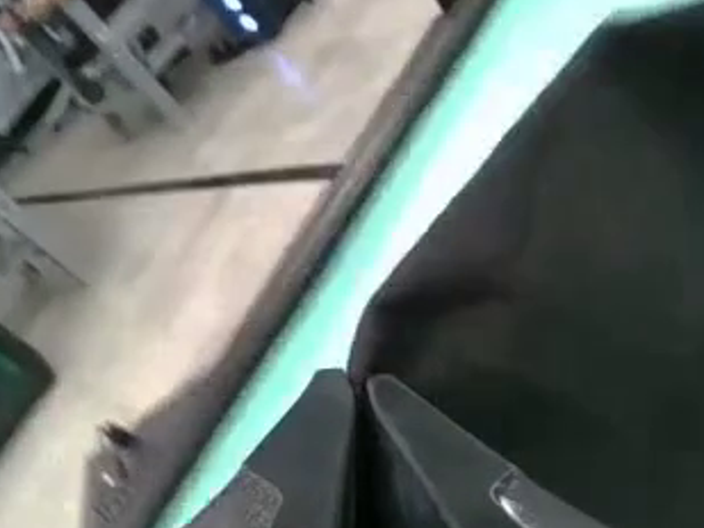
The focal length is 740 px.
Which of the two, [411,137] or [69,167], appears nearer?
[411,137]

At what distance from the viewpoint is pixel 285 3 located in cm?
356.7

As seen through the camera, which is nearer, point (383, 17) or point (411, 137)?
point (411, 137)

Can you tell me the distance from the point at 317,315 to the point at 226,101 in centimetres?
314.4

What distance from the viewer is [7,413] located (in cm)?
244.0

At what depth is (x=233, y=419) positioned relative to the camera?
1.444 ft

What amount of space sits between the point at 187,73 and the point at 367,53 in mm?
1493

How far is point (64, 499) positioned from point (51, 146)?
10.807ft

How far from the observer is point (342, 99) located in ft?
8.960

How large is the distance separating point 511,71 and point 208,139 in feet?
9.440

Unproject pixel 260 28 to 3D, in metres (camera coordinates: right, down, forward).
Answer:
(-0.443, -1.124, 3.523)

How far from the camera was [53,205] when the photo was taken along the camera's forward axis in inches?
156.71

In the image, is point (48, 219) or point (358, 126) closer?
point (358, 126)

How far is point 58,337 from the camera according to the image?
110.24 inches

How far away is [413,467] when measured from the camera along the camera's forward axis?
77 millimetres

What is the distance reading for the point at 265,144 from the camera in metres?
2.862

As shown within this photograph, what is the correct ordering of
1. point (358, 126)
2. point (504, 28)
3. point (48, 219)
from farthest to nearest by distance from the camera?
1. point (48, 219)
2. point (358, 126)
3. point (504, 28)

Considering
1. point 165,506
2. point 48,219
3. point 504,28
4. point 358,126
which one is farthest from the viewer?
point 48,219

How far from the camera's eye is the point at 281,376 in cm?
44.0

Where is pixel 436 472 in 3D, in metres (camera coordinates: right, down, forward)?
(0.008, 0.021, 0.074)

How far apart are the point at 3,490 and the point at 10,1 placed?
2349 millimetres

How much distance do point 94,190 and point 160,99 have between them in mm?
636

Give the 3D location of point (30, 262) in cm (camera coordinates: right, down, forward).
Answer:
(-140.1, -0.6, 310.0)
